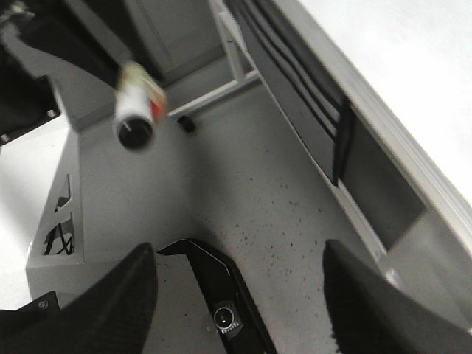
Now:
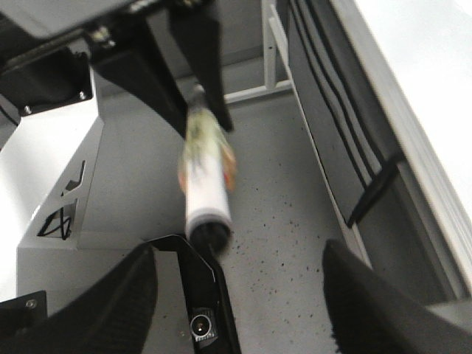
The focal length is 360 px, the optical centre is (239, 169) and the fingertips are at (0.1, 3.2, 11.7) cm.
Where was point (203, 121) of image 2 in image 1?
[131, 69]
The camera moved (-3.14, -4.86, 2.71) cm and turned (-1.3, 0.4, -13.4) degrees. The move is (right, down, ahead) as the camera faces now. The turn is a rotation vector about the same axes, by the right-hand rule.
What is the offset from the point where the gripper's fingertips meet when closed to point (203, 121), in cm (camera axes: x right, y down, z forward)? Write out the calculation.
Match in image 1: (131, 69)
Lens distortion: small
With the camera's turn undone = (131, 69) rotated by (1.3, -0.4, 13.4) degrees = (155, 37)
Parallax in y = 37 - 121 = -84 px
Pixels from centre = 37 - 169 = -132 px
Depth = (focal length * move down - pixels from centre * move ahead) / parallax = (360 * (-4.86) - (-132) * 2.71) / (-84) = (-1749.6 - (-357.72)) / (-84) = -1391.88 / (-84) = 16.6 cm
Right of the camera = (x - centre x) * depth / focal length = (203 - 239) * 16.6 / 360 = -1.7 cm
Down from the camera = (y - centre y) * depth / focal length = (121 - 169) * 16.6 / 360 = -2.2 cm
Offset = (right, down, depth) - fingertips = (-1.7, -2.2, 16.6) - (0.1, 3.2, 11.7) = (-1.8, -5.4, 4.9) cm
Between the fingers? no
